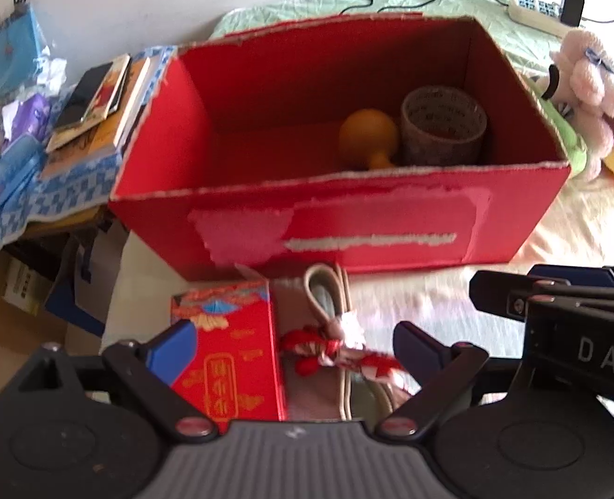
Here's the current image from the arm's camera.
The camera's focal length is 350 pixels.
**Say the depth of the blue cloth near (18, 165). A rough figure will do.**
19 in.

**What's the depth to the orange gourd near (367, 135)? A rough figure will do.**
11 in.

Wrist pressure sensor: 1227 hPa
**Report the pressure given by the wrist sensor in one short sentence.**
The wrist pressure sensor reads 1227 hPa.

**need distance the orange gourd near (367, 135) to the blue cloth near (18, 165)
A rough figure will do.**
25 in.

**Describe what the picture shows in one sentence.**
A black robotic gripper is held over a table with a large open red box holding an orange rounded object and a roll of tape, with a smaller red packet and a ribbon-tied item in front of it.

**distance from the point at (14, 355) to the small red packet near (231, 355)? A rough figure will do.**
55 in.

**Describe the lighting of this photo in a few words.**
Bright and fairly even

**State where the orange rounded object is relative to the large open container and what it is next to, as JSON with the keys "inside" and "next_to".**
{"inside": "large red box", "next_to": "roll of tape"}

